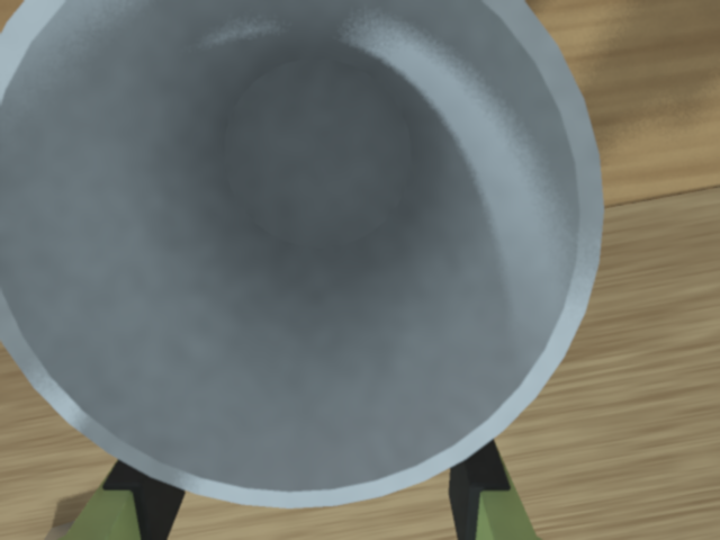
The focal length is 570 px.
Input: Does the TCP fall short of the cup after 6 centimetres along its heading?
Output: no
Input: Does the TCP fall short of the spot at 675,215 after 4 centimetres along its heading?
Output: yes
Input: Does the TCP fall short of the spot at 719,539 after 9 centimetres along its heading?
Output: no
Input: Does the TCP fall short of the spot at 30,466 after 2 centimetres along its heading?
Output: yes
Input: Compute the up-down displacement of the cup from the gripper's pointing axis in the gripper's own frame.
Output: 4.0 centimetres up
